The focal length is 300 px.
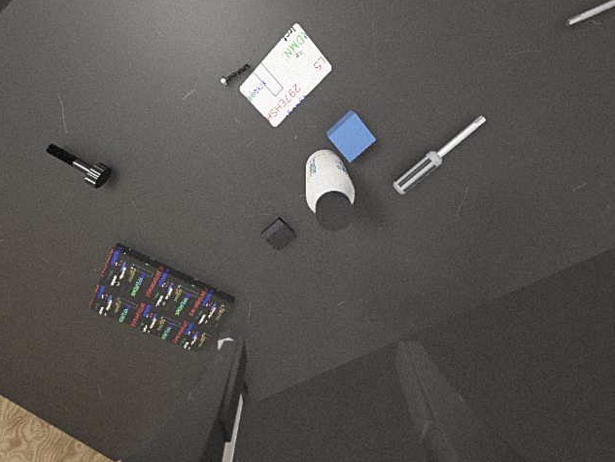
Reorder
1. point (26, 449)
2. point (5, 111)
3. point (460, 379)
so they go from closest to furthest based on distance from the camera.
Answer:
point (5, 111), point (26, 449), point (460, 379)

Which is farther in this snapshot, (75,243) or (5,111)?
(75,243)

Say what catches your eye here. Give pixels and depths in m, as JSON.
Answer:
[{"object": "book", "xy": [159, 299], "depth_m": 0.423}, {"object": "bolt", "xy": [234, 74], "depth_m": 0.304}, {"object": "block", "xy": [351, 135], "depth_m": 0.305}, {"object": "screwdriver", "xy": [431, 160], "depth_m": 0.334}, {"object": "card", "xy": [286, 76], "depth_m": 0.310}, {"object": "plug", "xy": [279, 234], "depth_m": 0.383}]

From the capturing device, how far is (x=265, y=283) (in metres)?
0.43

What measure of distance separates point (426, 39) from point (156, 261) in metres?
0.42

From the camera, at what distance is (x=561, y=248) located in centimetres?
40.9

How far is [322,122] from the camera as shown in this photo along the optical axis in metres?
0.33

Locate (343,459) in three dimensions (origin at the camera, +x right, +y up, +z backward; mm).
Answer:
(281, -1813, -2356)

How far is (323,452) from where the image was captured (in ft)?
7.58

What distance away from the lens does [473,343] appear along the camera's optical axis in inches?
70.76

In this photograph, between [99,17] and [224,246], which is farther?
[224,246]

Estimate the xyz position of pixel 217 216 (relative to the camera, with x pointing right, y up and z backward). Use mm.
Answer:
(-117, 19, -382)

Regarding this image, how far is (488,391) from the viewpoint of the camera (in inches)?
78.65

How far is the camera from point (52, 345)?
482mm

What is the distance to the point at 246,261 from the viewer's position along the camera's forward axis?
0.41 meters

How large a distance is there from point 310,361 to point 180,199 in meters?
0.34

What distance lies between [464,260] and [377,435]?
92.38 inches

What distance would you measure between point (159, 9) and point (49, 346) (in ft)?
1.74
